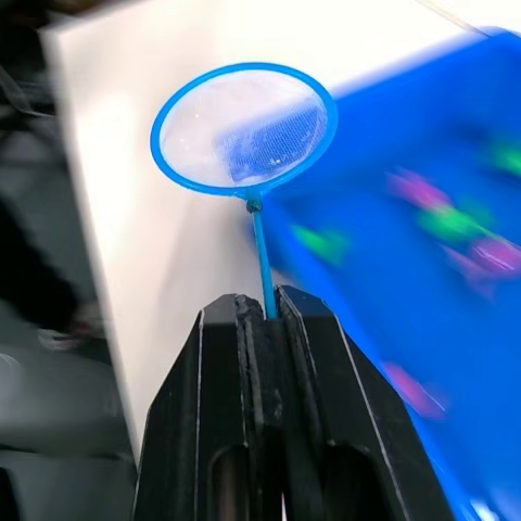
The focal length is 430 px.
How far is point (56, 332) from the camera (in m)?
0.942
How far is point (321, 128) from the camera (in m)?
0.163
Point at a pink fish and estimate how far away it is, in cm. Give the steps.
Pixel: (407, 185)
Opposite edges: (388, 174), (446, 205)
Span in the image = sqrt((446 - 388)**2 + (205 - 174)**2) = 66 px
Real span ~ 4.2 cm
Distance from the camera = focal length * real span / span in the image = 430 * 4.2 / 66 = 27.4 cm
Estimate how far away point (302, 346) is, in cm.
6.8
